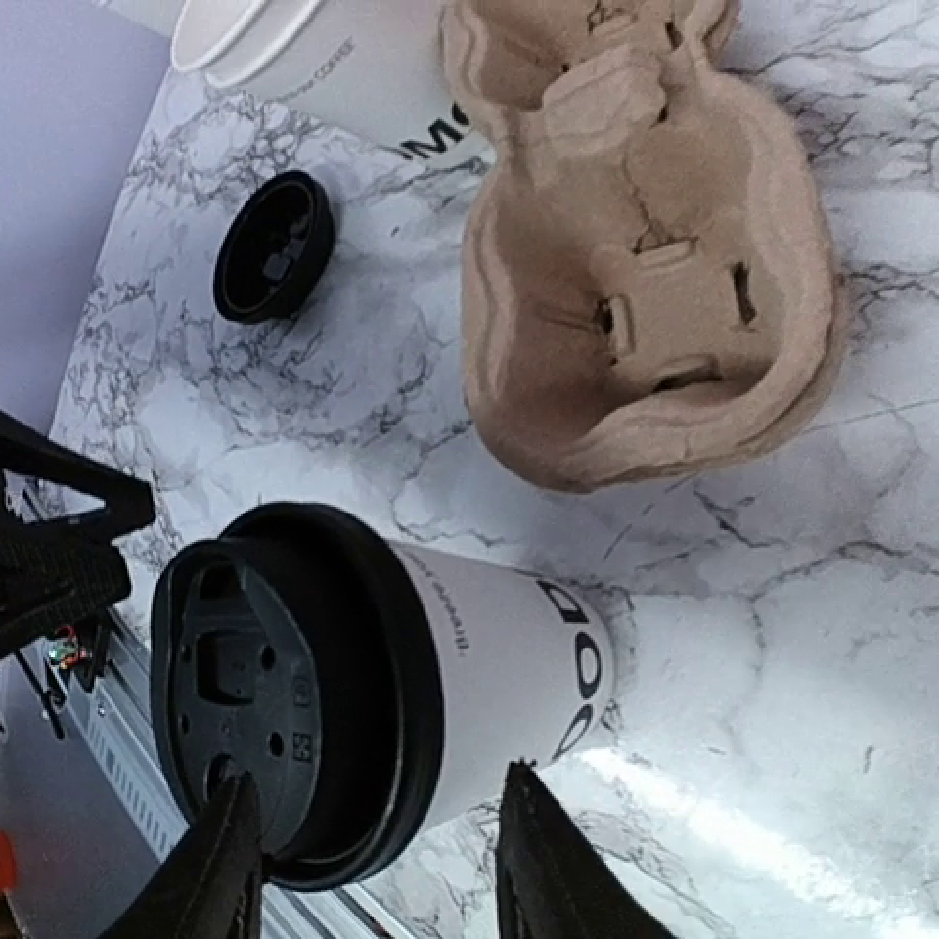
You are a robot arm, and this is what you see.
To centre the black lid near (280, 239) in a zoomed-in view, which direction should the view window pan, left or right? left
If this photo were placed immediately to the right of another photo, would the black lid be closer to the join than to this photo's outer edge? yes
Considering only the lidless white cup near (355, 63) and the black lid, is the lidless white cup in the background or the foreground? the foreground
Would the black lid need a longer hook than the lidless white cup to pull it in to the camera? yes
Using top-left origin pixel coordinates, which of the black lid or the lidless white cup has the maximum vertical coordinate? the black lid
